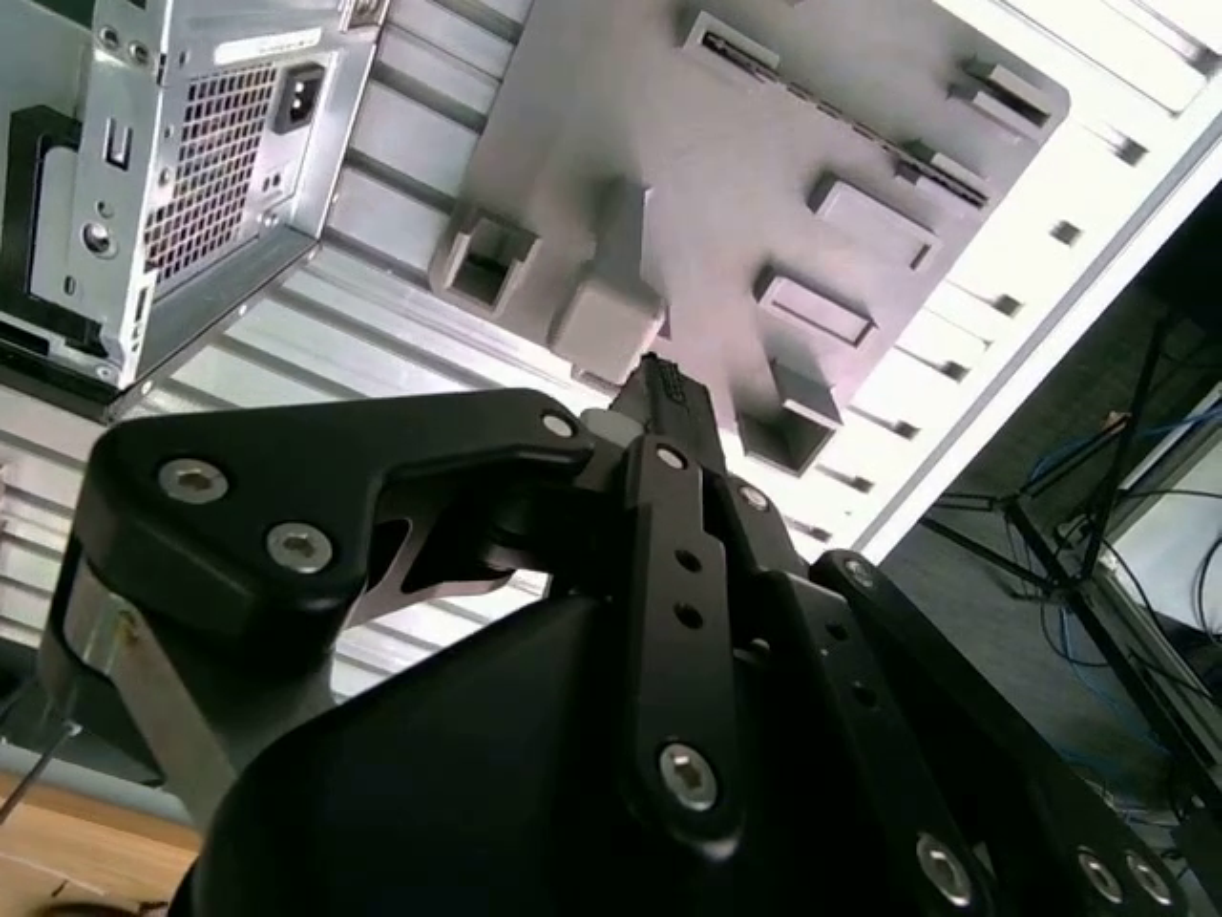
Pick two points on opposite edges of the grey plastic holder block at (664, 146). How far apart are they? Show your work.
Actual span ≈ 21.6 cm
Endpoints: (507, 74), (945, 274)
Apparent span = √((945 - 507)² + (274 - 74)²) = 482 px
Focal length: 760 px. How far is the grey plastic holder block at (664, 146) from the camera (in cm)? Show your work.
Distance = focal length · actual span / apparent span = 760 · 21.6 / 482 = 34.1 cm
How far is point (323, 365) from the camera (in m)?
0.397
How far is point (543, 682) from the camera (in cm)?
7.7
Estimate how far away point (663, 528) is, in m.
0.100
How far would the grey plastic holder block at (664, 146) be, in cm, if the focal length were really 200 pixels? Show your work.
Distance = focal length · actual span / apparent span = 200 · 21.6 / 482 = 9.0 cm
